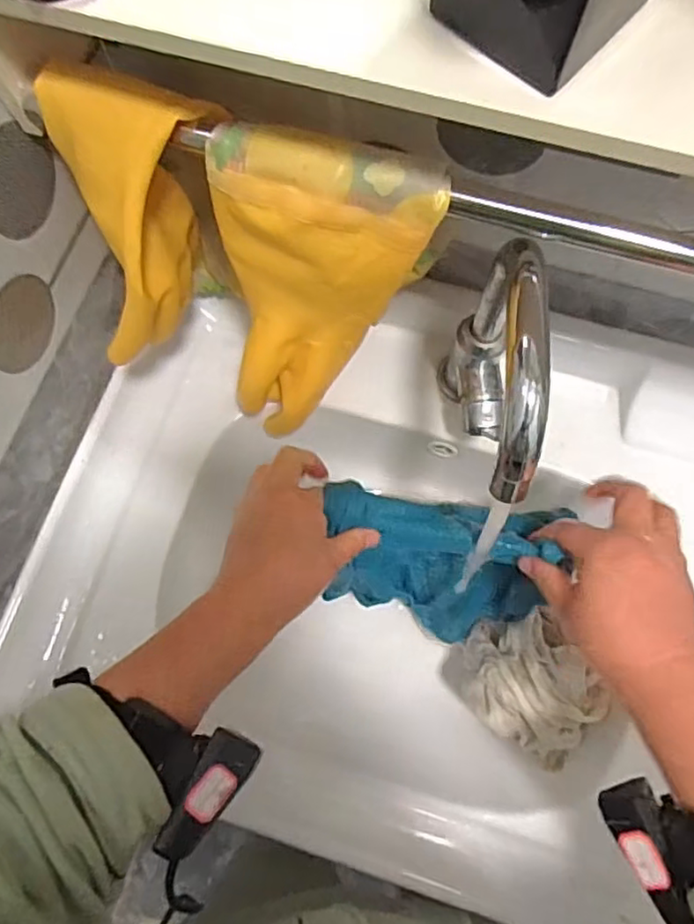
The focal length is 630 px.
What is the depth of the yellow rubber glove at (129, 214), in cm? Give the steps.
Endpoints: (46, 66), (130, 363)
Physical span ≈ 20.5 cm
Apparent span = √((130 - 46)² + (363 - 66)²) = 309 px
Depth = focal length · physical span / apparent span = 630 · 20.5 / 309 = 41.8 cm
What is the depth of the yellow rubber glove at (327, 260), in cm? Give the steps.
Endpoints: (280, 127), (280, 437)
Physical span ≈ 22.1 cm
Apparent span = 437 - 127 = 310 px
Depth = focal length · physical span / apparent span = 630 · 22.1 / 310 = 44.9 cm
